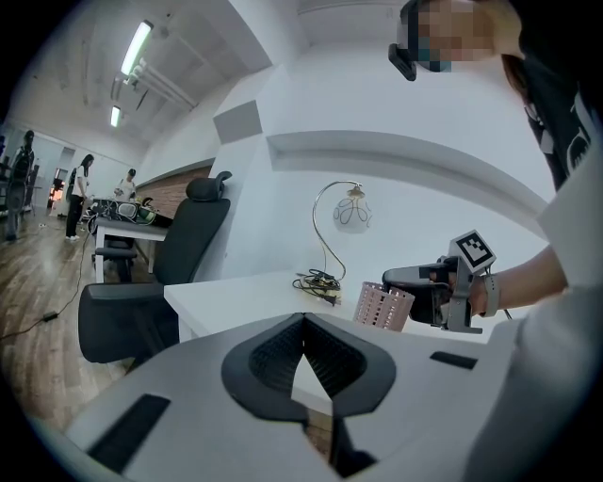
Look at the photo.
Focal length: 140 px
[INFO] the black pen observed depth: no black pen in this image
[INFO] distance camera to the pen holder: 18.1 cm
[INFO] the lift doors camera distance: lift doors not visible
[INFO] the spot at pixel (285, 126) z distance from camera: 71.2 cm
